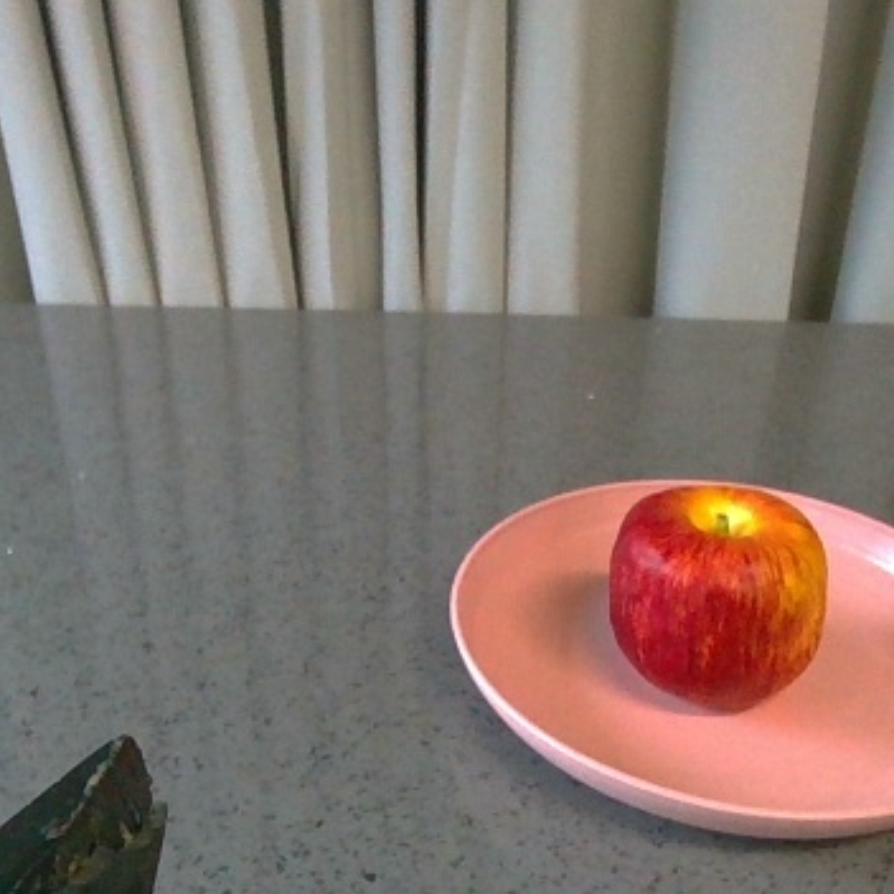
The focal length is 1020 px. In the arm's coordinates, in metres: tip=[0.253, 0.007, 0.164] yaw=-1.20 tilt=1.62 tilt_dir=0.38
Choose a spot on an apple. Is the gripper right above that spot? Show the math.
Apple: at (720, 593)
Spot straight below the gripper: below the image
Gap right in the image ≈ 0.070 m
Gap up in the image ≈ 0.179 m
Image right, in the arm's axes = (cos(yaw), sin(yaw)) = (cos(-1.20), sin(-1.20)) = (0.362, -0.932)
Image up, in the arm's axes = (-sin(yaw), cos(yaw)) = (0.932, 0.362)
Move = gap right × image right + gap up × image up = 0.070 × (0.362, -0.932) + 0.179 × (0.932, 0.362) = (0.192, 0.000) m
New position = tip + move = (0.253, 0.007) + (0.192, 0.000) = (0.445, 0.007) m
Length of the move = √(0.192² + 0.000²) = 0.192 m
Lined up (within 0.02 m)? 0.192 ≥ 0.02, so no
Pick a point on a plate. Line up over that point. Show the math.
Plate: at (773, 765)
Spot straight below the gripper: below the image
Gap right in the image ≈ 0.092 m
Gap up in the image ≈ 0.167 m
Image right, in the arm's axes = (cos(yaw), sin(yaw)) = (cos(-1.20), sin(-1.20)) = (0.362, -0.932)
Image up, in the arm's axes = (-sin(yaw), cos(yaw)) = (0.932, 0.362)
Move = gap right × image right + gap up × image up = 0.092 × (0.362, -0.932) + 0.167 × (0.932, 0.362) = (0.189, -0.025) m
New position = tip + move = (0.253, 0.007) + (0.189, -0.025) = (0.442, -0.018) m
Length of the move = √(0.189² + (-0.025)²) = 0.191 m
Lined up to begin with (within 0.02 m)? 0.191 ≥ 0.02, so no
